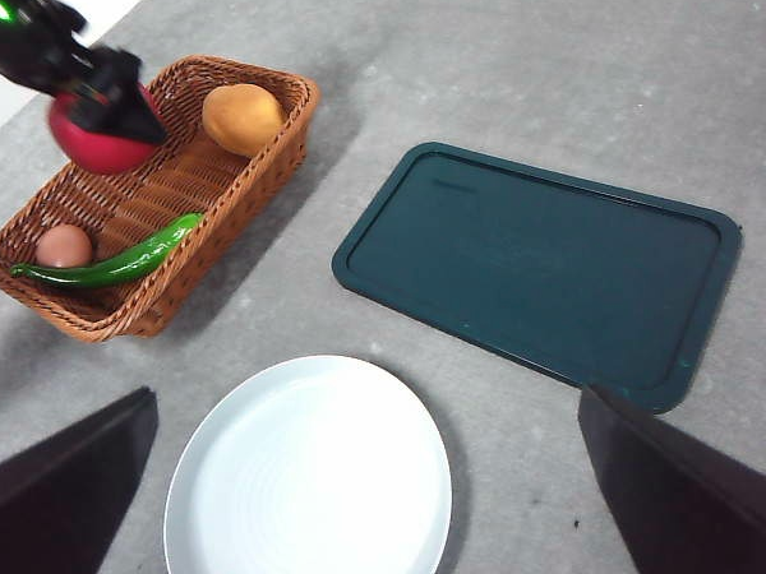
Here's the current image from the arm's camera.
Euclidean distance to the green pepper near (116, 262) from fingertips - 0.42 metres
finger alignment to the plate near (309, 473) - Left 0.04 metres, down 0.19 metres
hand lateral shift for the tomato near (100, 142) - Left 0.19 metres
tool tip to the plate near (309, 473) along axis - 0.20 metres
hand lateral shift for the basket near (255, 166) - Left 0.09 metres
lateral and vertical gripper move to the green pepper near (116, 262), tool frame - Left 0.21 metres, down 0.10 metres
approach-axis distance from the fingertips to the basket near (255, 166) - 0.36 metres
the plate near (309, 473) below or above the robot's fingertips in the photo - Below
